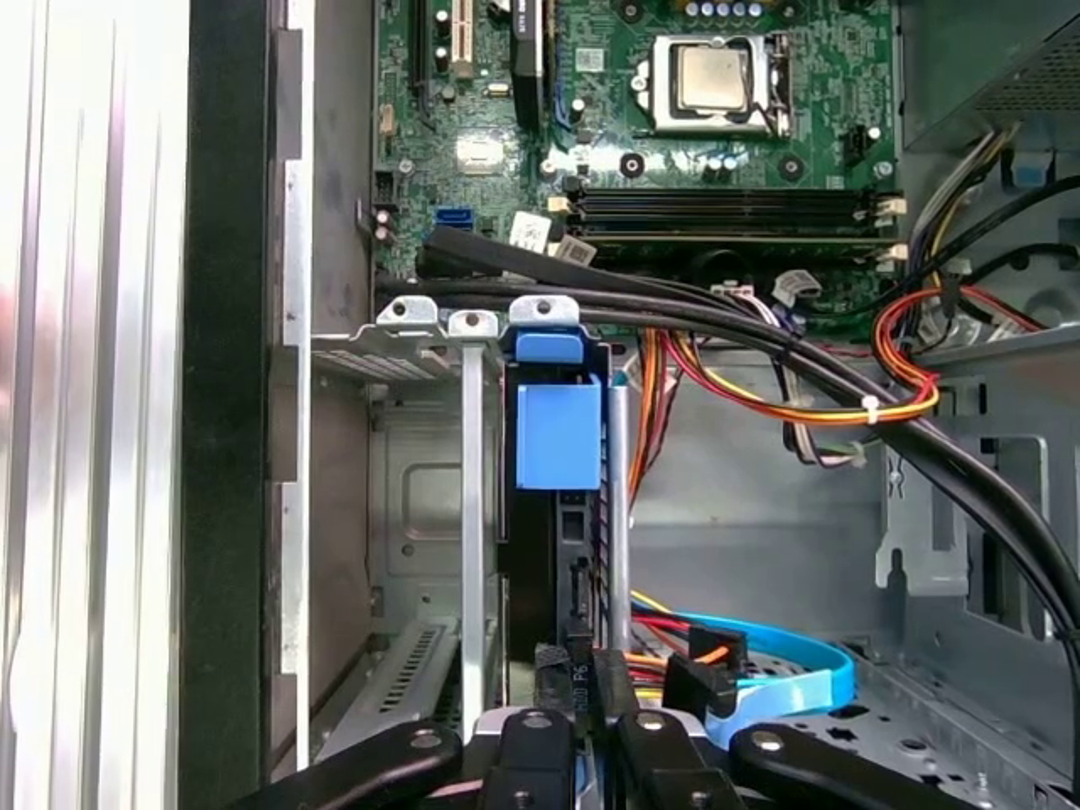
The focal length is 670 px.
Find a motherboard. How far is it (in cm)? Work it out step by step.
Pixel: (706, 144)
Opposite edges: (377, 156), (893, 156)
Apparent size = 893 - 377 = 516 px
True size ~ 24.2 cm
Depth = focal length * true size / apparent size = 670 * 24.2 / 516 = 31.4 cm
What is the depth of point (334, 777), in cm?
9.3
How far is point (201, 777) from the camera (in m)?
0.145
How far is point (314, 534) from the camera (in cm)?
22.8
